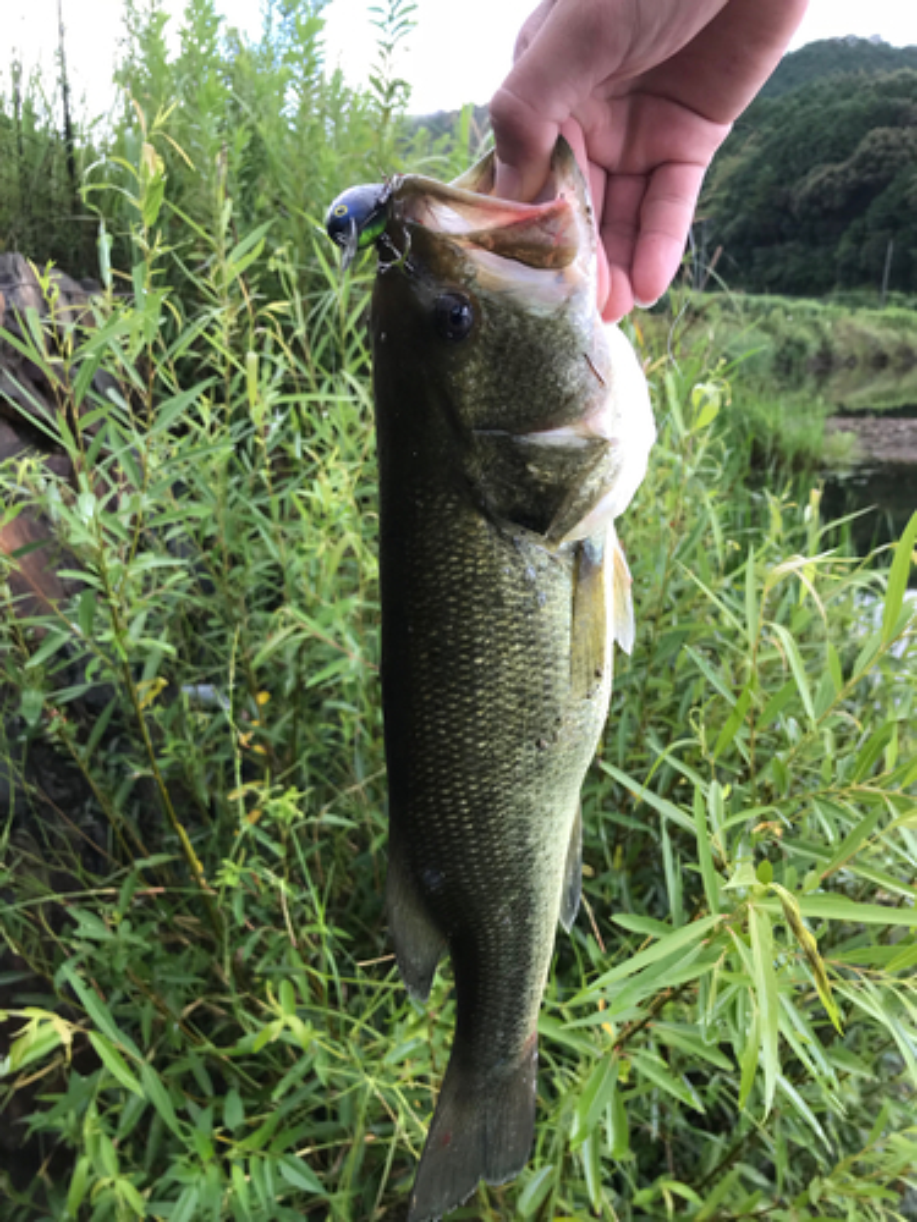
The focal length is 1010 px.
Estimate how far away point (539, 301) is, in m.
0.429
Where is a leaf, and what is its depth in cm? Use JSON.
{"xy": [766, 995], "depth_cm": 36.0}
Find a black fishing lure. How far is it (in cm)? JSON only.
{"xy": [358, 218], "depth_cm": 41.6}
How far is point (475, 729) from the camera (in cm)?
43.8
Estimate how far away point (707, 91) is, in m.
0.582
